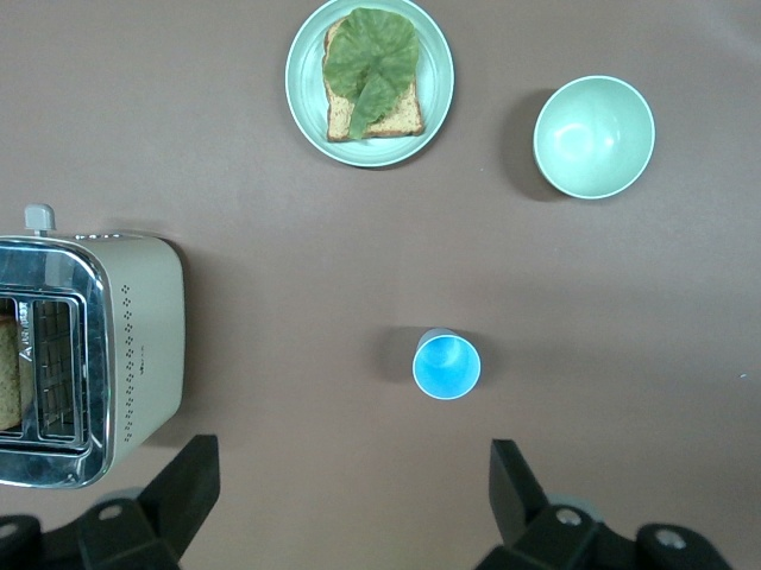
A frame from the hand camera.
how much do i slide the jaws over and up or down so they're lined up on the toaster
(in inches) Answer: left by 10 / up by 1
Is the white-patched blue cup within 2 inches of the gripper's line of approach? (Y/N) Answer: N
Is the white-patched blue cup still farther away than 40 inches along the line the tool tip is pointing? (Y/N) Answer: N
